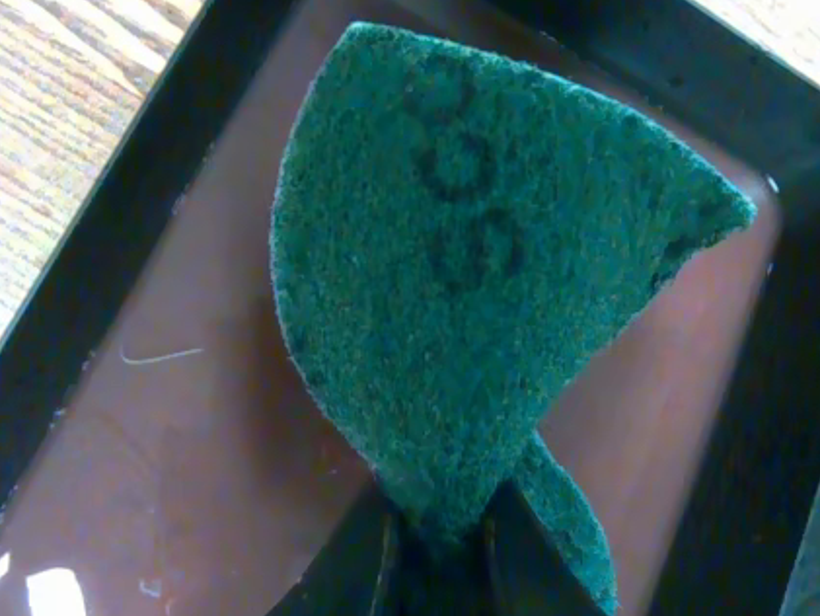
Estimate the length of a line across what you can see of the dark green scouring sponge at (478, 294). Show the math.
Actual size ≈ 5.5 cm
Opposite edges: (402, 508), (556, 78)
Size in the image = √((556 - 402)² + (508 - 78)²) = 457 px
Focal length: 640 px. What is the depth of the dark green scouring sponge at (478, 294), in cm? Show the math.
Depth = focal length × actual size / size in the image = 640 × 5.5 / 457 = 7.7 cm
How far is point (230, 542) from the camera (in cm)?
16.4
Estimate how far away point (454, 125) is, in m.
0.075
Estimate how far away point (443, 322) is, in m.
0.075
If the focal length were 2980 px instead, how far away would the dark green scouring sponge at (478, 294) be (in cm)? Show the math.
Depth = focal length × actual size / size in the image = 2980 × 5.5 / 457 = 35.9 cm
